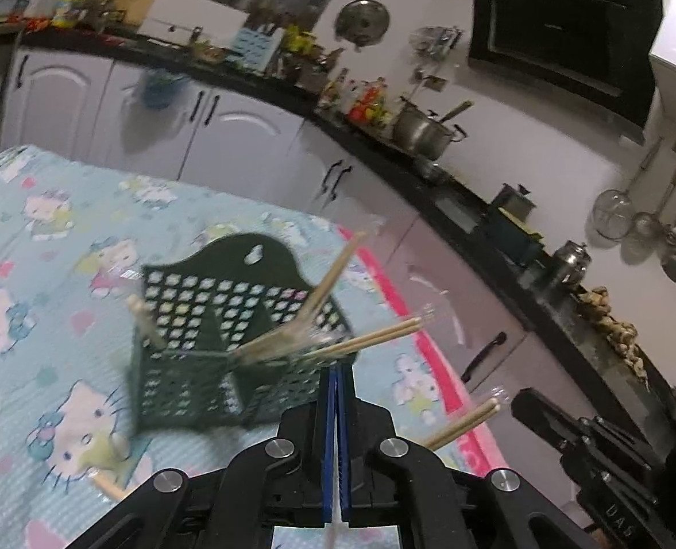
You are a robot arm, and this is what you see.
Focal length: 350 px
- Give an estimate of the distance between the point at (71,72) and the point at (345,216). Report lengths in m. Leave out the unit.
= 1.15
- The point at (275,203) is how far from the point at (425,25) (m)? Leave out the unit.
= 1.44
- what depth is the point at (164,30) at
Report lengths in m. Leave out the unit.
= 1.29
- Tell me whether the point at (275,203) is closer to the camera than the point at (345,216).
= Nope
